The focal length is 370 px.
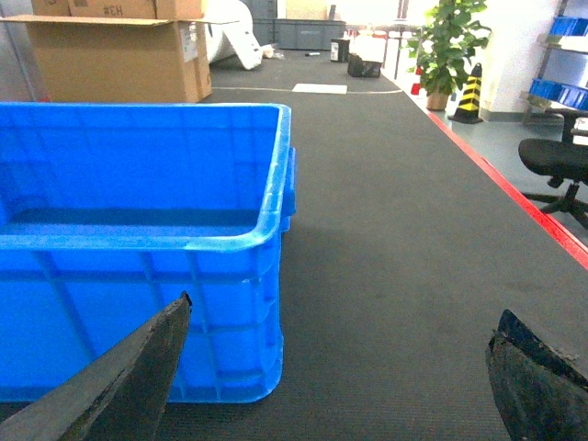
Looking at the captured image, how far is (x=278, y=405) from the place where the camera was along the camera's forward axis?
307 millimetres

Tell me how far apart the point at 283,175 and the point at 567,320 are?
0.347 metres

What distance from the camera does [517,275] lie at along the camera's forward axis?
1.514ft

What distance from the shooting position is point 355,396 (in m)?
0.315

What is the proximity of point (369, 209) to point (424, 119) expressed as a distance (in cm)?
59.0

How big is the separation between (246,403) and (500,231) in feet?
1.475

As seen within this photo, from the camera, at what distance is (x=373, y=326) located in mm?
382

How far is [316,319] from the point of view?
39.0cm

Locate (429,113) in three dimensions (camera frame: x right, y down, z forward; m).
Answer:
(0.398, -0.356, 1.136)

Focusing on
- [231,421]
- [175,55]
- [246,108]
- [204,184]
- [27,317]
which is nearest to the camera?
[27,317]

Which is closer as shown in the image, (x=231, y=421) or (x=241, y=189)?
(x=231, y=421)

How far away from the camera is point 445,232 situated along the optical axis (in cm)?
54.6

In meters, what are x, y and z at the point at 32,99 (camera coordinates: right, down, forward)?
(-0.851, -0.408, 1.157)

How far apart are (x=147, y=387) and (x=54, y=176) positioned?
56.1cm

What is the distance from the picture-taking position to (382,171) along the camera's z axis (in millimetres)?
750

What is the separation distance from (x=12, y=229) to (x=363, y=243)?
48.8 cm

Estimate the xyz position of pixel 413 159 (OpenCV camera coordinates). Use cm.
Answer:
(25.0, -15.3, 81.4)

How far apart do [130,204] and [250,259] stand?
399mm

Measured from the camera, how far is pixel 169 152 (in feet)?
1.655

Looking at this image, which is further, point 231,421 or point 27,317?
point 231,421

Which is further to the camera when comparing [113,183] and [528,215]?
[528,215]

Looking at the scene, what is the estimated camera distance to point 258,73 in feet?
5.551

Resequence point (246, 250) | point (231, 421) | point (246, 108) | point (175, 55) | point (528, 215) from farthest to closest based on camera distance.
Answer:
point (175, 55) > point (528, 215) > point (246, 108) > point (231, 421) > point (246, 250)
